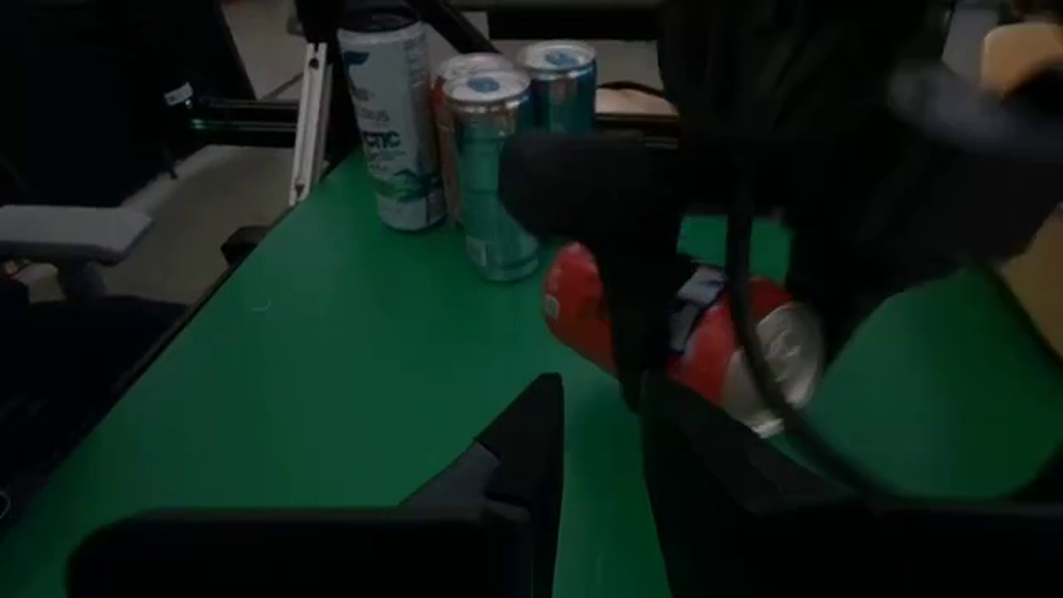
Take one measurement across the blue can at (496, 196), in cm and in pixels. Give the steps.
Physical size ~ 13.7 cm
Edge pixels: (485, 71), (505, 280)
Apparent size = sqrt((505 - 485)**2 + (280 - 71)**2) = 210 px
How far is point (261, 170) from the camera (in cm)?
244.0
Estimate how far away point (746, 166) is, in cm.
17.0
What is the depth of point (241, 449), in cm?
29.5
